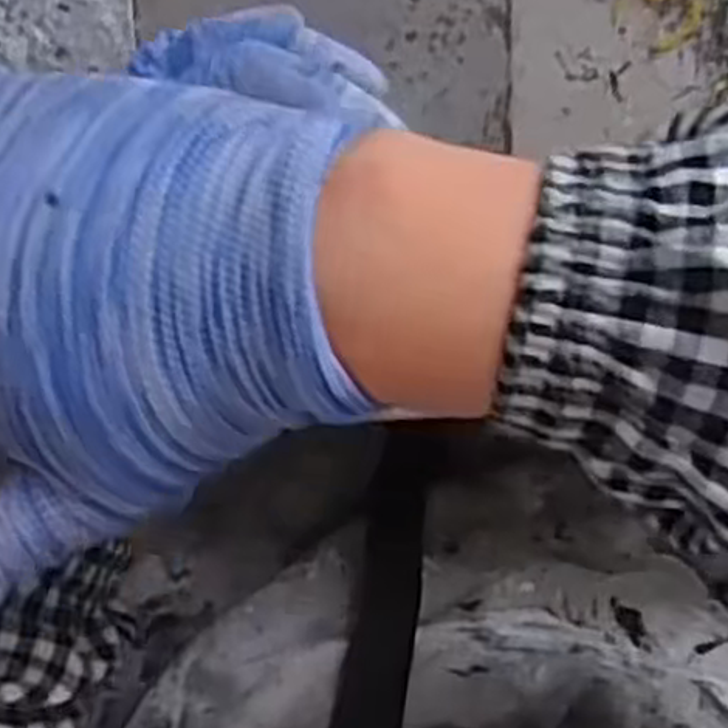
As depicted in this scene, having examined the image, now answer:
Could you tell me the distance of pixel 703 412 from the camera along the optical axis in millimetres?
222

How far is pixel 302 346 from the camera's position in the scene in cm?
22.6

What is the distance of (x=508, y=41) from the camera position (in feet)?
1.257

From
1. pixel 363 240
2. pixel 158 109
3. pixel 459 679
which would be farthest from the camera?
pixel 459 679

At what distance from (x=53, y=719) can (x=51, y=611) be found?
0.114 ft

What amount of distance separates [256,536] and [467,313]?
0.827 ft

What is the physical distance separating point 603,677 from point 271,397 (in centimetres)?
21.4

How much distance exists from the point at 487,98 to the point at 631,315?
0.179 m

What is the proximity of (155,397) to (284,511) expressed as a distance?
0.236 m

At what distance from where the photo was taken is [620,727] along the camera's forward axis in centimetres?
38.6

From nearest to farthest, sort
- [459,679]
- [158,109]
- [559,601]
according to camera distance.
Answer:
[158,109] < [459,679] < [559,601]

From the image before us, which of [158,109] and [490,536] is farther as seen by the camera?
[490,536]

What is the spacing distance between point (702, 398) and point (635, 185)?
46 millimetres

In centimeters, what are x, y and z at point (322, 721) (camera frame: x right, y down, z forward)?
(-1.5, 12.8, 39.2)

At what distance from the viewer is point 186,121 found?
0.817 ft

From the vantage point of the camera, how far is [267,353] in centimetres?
23.0

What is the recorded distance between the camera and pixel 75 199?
24.0cm

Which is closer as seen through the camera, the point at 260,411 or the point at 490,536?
the point at 260,411

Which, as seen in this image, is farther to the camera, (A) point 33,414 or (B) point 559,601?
(B) point 559,601

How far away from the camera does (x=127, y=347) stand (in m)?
0.232

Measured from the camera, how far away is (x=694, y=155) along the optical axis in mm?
238

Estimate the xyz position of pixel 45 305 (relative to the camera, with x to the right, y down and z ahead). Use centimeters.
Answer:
(-6.6, -1.2, 23.3)

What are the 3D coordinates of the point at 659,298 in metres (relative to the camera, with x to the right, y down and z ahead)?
(0.057, -0.012, 0.220)
